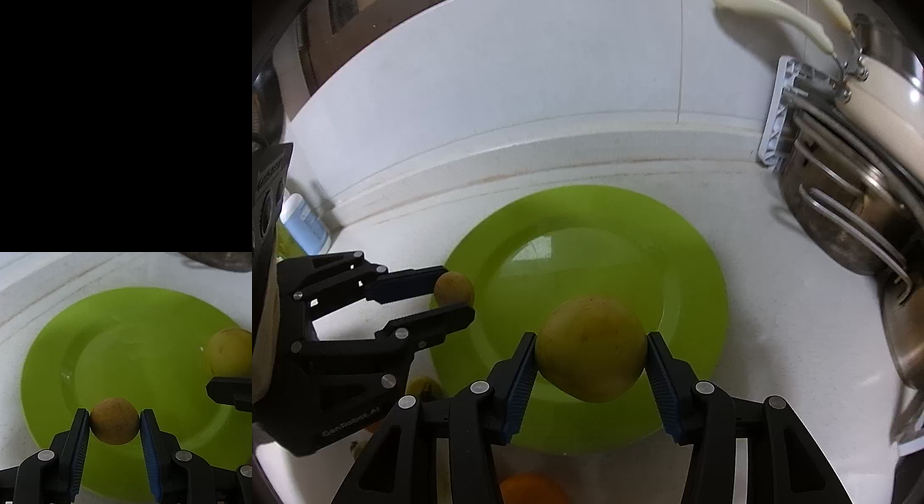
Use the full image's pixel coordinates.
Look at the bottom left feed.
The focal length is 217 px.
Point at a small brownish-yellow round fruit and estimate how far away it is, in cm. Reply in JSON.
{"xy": [114, 420], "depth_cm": 11.0}
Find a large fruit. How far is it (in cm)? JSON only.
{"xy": [236, 352], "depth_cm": 11.8}
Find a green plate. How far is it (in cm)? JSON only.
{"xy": [117, 346], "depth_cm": 20.9}
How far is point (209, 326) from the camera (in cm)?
21.1
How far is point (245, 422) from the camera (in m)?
0.14
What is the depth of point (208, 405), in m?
0.17
